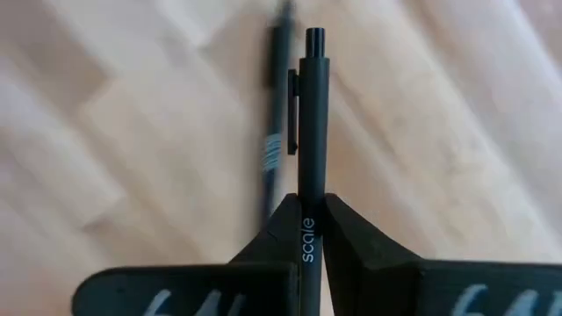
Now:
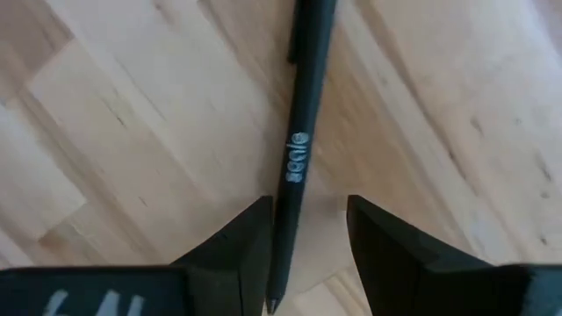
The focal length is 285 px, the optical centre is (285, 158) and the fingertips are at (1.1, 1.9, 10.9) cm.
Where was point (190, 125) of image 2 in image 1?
[197, 136]
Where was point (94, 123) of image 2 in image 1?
[129, 137]
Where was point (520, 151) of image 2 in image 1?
[430, 140]
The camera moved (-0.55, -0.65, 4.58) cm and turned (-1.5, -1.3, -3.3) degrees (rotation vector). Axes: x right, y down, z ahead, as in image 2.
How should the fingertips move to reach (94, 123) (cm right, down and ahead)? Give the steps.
In image 1: (129, 137)
Lens distortion: small
Without the rotation = (129, 137) rotated by (1.5, 1.3, 3.3) degrees = (139, 121)
Shift in x = 139 - 94 = 45 px
Pixels from centre = 139 - 285 = -146 px
Depth = (focal length * move right - pixels from centre * move ahead) / shift = (285 * (-0.55) - (-146) * 4.58) / 45 = (-156.75 - (-668.68)) / 45 = 511.93 / 45 = 11.4 cm
Right of the camera = (x - centre x) * depth / focal length = (94 - 285) * 11.4 / 285 = -7.6 cm
Down from the camera = (y - centre y) * depth / focal length = (123 - 158) * 11.4 / 285 = -1.4 cm
Offset = (right, down, depth) - fingertips = (-7.6, -1.4, 11.4) - (1.1, 1.9, 10.9) = (-8.7, -3.3, 0.5) cm
Between the fingers? no
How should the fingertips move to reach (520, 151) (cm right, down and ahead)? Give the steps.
In image 1: (430, 140)
Lens distortion: small
Without the rotation = (430, 140) rotated by (1.5, 1.3, 3.3) degrees = (440, 141)
Shift in x = 440 - 520 = -80 px
Pixels from centre = 440 - 285 = 155 px
Depth = (focal length * move right - pixels from centre * move ahead) / shift = (285 * (-0.55) - 155 * 4.58) / (-80) = (-156.75 - 709.9) / (-80) = -866.65 / (-80) = 10.8 cm
Right of the camera = (x - centre x) * depth / focal length = (520 - 285) * 10.8 / 285 = 8.9 cm
Down from the camera = (y - centre y) * depth / focal length = (151 - 158) * 10.8 / 285 = -0.3 cm
Offset = (right, down, depth) - fingertips = (8.9, -0.3, 10.8) - (1.1, 1.9, 10.9) = (7.8, -2.2, -0.1) cm
Between the fingers? no
